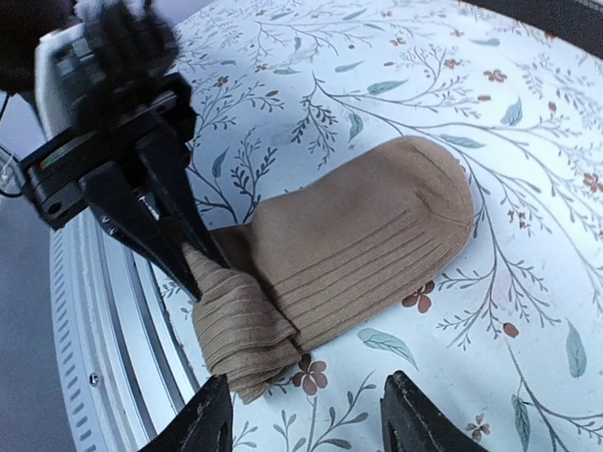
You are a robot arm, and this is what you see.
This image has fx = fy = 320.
### How far does the camera sit from the spot at pixel (110, 137)?
[a] 4.8 inches [b] 8.9 inches
[a]

### Measure the straight-line distance from the spot at pixel (389, 16) to the spot at pixel (334, 357).
[a] 5.7 inches [b] 12.1 inches [c] 1.2 inches [d] 2.6 inches
[b]

### Roughly how much farther back than the spot at pixel (334, 357) is the spot at pixel (389, 16)?
[a] 7.6 inches [b] 17.3 inches [c] 11.4 inches [d] 5.0 inches
[d]

### depth of the spot at pixel (176, 292)
[a] 3.5 inches [b] 7.5 inches
[b]

### closest to cam between the spot at pixel (196, 356) and the spot at pixel (163, 147)?
[a] the spot at pixel (196, 356) [b] the spot at pixel (163, 147)
[b]

### Is the spot at pixel (539, 275) out past 9 inches from the camera?
[a] Yes [b] No
[b]

